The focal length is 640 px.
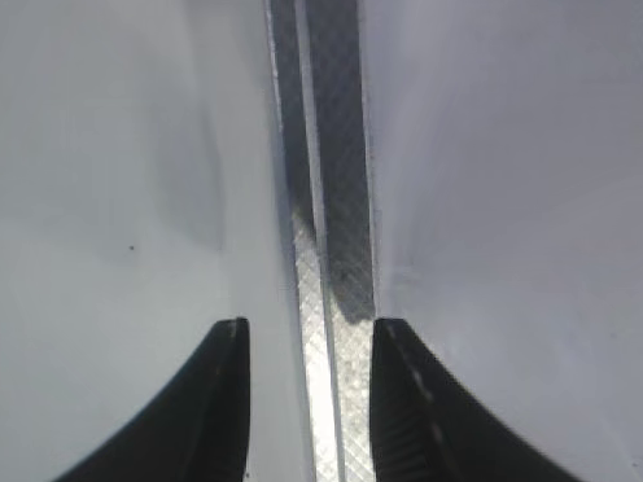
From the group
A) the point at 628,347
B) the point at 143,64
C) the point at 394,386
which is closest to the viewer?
the point at 394,386

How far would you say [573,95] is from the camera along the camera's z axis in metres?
0.12

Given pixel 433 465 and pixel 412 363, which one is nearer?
pixel 433 465

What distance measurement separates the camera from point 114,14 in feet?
0.38

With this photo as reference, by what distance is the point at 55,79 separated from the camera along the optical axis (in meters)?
0.12

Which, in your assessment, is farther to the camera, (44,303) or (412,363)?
(44,303)

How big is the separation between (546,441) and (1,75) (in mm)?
144

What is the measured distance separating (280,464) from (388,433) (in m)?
0.07

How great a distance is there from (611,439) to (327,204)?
3.58 inches

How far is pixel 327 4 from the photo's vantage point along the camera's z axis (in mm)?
115

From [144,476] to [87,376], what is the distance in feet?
0.28

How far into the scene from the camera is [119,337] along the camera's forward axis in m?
0.14

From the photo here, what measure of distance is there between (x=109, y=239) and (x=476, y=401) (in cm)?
8.2

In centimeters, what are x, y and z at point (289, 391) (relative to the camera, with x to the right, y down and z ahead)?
(-0.8, 3.5, 15.2)

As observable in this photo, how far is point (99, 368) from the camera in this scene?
5.78 inches

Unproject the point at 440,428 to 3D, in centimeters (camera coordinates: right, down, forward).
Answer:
(1.5, 2.3, 8.3)

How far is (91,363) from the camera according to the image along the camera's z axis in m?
0.15

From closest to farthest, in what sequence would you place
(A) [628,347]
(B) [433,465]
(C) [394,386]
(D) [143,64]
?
(B) [433,465] < (C) [394,386] < (D) [143,64] < (A) [628,347]

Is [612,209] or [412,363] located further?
[612,209]

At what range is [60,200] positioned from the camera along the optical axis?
0.425 feet

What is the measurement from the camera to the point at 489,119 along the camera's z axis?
125 millimetres

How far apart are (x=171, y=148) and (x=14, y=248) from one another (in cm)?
4.1

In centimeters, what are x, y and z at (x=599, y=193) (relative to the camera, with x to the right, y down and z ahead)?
(5.6, -1.0, 13.2)
